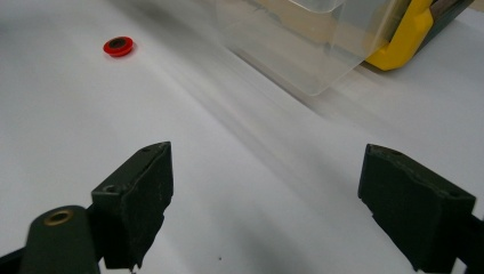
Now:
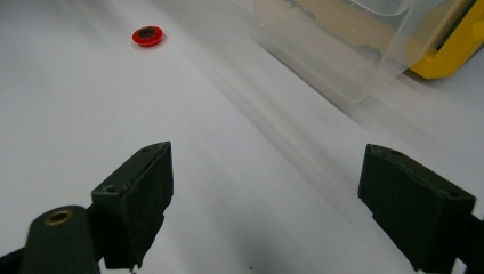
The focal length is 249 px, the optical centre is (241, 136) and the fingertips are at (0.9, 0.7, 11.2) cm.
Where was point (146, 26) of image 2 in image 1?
[117, 36]
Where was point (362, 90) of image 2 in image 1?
[320, 83]
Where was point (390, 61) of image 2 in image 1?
[348, 54]
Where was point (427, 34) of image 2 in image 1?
[376, 28]
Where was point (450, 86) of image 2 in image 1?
[406, 76]
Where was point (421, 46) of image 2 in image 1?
[372, 39]
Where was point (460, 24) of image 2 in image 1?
[404, 17]
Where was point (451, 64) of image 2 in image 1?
[402, 54]
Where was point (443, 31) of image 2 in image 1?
[391, 24]
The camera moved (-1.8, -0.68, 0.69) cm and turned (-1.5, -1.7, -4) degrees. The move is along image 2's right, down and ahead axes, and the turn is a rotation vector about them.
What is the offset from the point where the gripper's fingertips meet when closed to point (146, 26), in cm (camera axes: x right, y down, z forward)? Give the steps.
Match in image 1: (117, 36)
Lens distortion: small
Without the rotation = (117, 36) rotated by (1.5, 1.7, 4) degrees = (132, 22)
Disparity in x = 132 - 146 = -14 px
Pixels from centre = 132 - 241 = -109 px
Depth = (focal length × move right - pixels from centre × move ahead) / disparity = (249 × (-1.8) - (-109) × 0.69) / (-14) = (-448.2 - (-75.21)) / (-14) = -372.99 / (-14) = 26.6 cm
Right of the camera ≈ -10.2 cm
Down from the camera ≈ -11.9 cm
From the fingertips = (right, down, depth) - fingertips = (-10.2, -11.9, 26.6) - (0.9, 0.7, 11.2) = (-11.1, -12.6, 15.4) cm
If I closed now, would that point be between the fingertips? no
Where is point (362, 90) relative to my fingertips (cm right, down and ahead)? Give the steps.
Match in image 1: (320, 83)
Lens distortion: small
Without the rotation = (320, 83) rotated by (1.5, 1.7, 4) degrees = (332, 82)
Disparity in x = 332 - 362 = -30 px
Pixels from centre = 332 - 241 = 91 px
Depth = (focal length × move right - pixels from centre × move ahead) / disparity = (249 × (-1.8) - 91 × 0.69) / (-30) = (-448.2 - 62.79) / (-30) = -510.99 / (-30) = 17.0 cm
Right of the camera = (x - centre x) × depth / focal length = (362 - 241) × 17.0 / 249 = 8.3 cm
Down from the camera = (y - centre y) × depth / focal length = (90 - 136) × 17.0 / 249 = -3.1 cm
From the fingertips = (right, down, depth) - fingertips = (8.3, -3.1, 17.0) - (0.9, 0.7, 11.2) = (7.4, -3.8, 5.8) cm
If I closed now, would that point be between the fingertips? no
